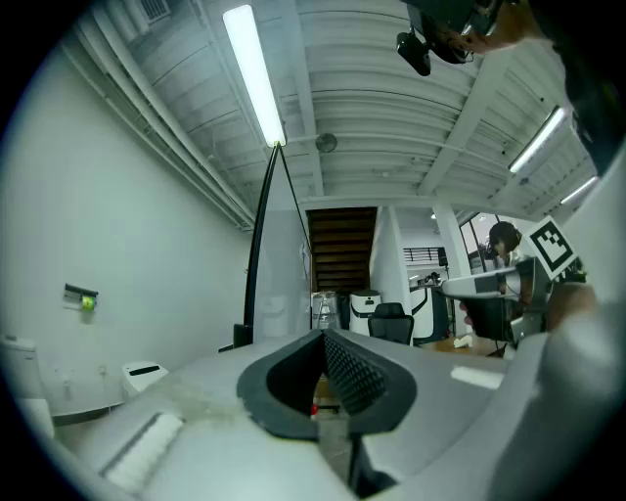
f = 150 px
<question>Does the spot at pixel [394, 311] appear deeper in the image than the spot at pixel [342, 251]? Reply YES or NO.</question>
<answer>NO</answer>
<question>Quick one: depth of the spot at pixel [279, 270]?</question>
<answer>Its depth is about 1.6 ft.</answer>
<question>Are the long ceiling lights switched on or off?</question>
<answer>The long ceiling lights are switched on.</answer>
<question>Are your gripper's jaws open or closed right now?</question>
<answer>My gripper is open, with a gap between its jaws.</answer>
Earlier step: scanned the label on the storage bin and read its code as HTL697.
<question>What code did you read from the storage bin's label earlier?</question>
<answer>The code I read from the storage bin's label was HTL697.</answer>
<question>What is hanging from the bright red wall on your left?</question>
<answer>The wall on the left is actually white, and a small dark holder with something yellow-green in it is mounted there.</answer>
